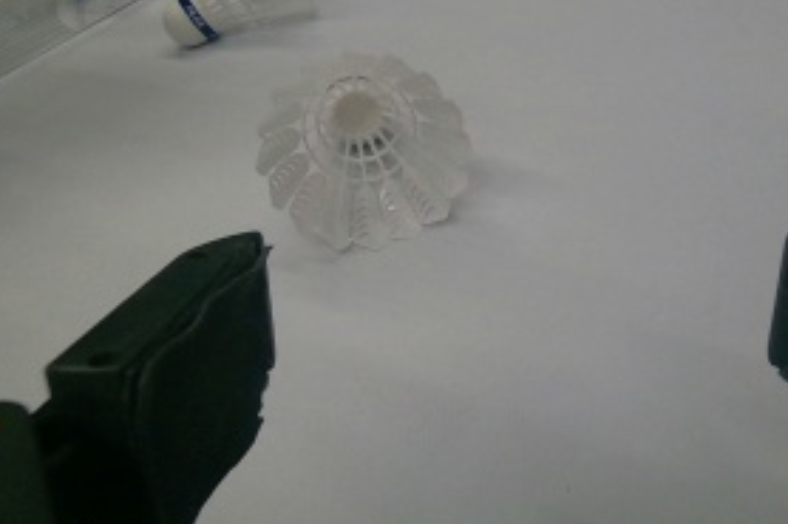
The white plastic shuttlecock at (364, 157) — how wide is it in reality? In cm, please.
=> I'd put it at 6.3 cm.
